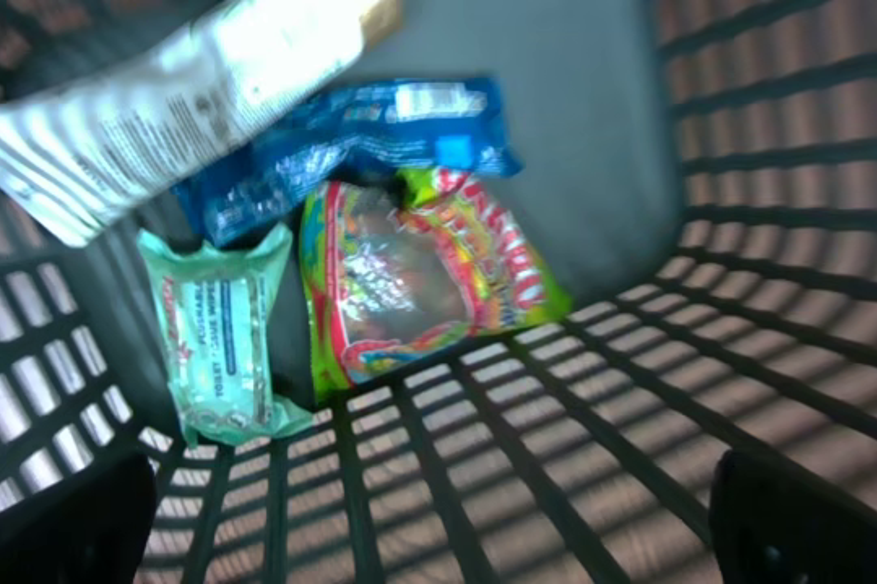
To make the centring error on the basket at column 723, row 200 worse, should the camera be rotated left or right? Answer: left
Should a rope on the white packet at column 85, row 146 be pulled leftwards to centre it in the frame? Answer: no
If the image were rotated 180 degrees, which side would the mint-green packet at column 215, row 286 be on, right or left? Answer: right
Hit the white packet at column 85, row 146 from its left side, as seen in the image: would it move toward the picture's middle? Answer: yes
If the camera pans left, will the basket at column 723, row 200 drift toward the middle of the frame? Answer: no
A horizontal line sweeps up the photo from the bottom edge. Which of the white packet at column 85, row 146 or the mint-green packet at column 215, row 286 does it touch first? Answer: the mint-green packet
